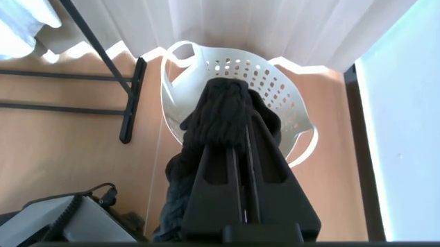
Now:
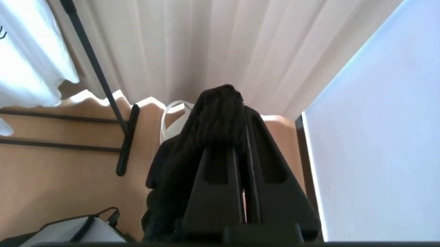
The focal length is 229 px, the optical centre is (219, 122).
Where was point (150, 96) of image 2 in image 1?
[159, 47]
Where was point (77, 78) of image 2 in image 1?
[58, 21]
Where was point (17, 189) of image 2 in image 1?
[14, 158]
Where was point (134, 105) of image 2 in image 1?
[139, 59]
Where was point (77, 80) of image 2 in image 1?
[59, 24]
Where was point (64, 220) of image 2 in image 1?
[48, 199]
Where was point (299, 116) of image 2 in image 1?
[351, 66]
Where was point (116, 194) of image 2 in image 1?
[121, 165]
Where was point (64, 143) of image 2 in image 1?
[62, 105]
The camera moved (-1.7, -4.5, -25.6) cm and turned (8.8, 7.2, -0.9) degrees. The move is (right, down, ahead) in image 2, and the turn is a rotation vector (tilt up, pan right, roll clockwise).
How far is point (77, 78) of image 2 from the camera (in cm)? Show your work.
In image 1: (58, 21)
Lens distortion: small
Without the rotation = (58, 21) rotated by (-8.8, -7.2, 0.9) degrees = (23, 50)
Parallax in x = 23 - 77 = -54 px
Pixels from centre = 23 - 219 = -196 px
Depth = (focal length · move right - pixels from centre · move ahead) / parallax = (229 · (-1.7) - (-196) · (-25.6)) / (-54) = (-389.3 - 5017.6) / (-54) = -5406.9 / (-54) = 100.1 cm
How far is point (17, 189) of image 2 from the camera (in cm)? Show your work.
In image 1: (14, 158)
Lens distortion: small
Without the rotation = (14, 158) rotated by (-8.8, -7.2, 0.9) degrees = (-56, 199)
Parallax in x = -56 - 17 = -73 px
Pixels from centre = -56 - 219 = -275 px
Depth = (focal length · move right - pixels from centre · move ahead) / parallax = (229 · (-1.7) - (-275) · (-25.6)) / (-73) = (-389.3 - 7040) / (-73) = -7429.3 / (-73) = 101.8 cm
